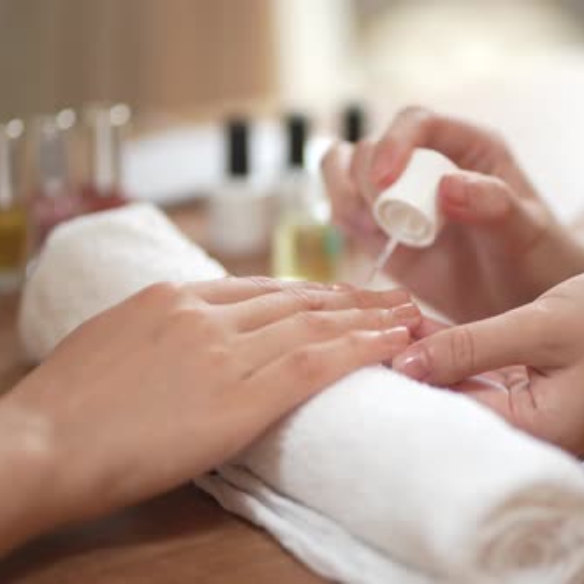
- From this photo, how wide is the white nail polish bottle located at (x=240, y=204)? No need to be exact.
- ~34mm
- The length of the white nail polish bottle located at (x=240, y=204) is what? No need to be exact.
- ~69mm
- Between the white nail polish bottle located at (x=240, y=204) and the nail polish applicator, which is at greater depth?
- The white nail polish bottle
- Please determine how far apart the white nail polish bottle located at (x=240, y=204) and the nail polish applicator located at (x=412, y=204) are. No need to be exact.
- ~240mm
